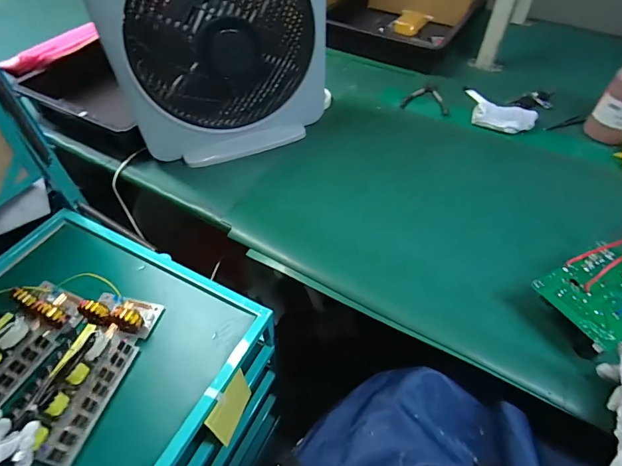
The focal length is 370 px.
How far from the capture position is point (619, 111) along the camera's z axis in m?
0.716

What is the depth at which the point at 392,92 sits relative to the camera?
0.885 m

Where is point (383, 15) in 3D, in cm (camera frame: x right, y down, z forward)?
(21.8, -65.4, 111.5)

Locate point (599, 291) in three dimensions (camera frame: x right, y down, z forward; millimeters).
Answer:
(383, 77, 487)

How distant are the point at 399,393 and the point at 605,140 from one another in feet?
2.291

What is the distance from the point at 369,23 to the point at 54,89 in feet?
2.829

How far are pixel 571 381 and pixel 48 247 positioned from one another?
93.9cm

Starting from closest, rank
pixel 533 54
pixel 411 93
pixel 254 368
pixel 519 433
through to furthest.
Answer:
pixel 519 433
pixel 254 368
pixel 411 93
pixel 533 54

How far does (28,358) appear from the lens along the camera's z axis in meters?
0.612

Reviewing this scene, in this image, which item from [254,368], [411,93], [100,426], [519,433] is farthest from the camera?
[411,93]

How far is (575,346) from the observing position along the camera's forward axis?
49.2cm

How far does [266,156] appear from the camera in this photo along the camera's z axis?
808 millimetres

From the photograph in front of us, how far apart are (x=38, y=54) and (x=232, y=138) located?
0.523 meters

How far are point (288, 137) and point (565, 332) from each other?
1.968 feet

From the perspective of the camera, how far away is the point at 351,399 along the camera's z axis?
1.874 feet

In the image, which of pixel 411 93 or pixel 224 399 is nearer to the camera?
pixel 224 399

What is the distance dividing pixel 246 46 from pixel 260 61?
3.6cm

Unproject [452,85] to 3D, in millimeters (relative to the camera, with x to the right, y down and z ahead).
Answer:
(344, -359, 898)

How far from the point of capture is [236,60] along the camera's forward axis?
643 mm

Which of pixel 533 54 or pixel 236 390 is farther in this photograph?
pixel 533 54

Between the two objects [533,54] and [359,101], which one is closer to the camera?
[359,101]

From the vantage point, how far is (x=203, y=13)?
1.882 feet

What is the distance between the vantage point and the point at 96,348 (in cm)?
61.1
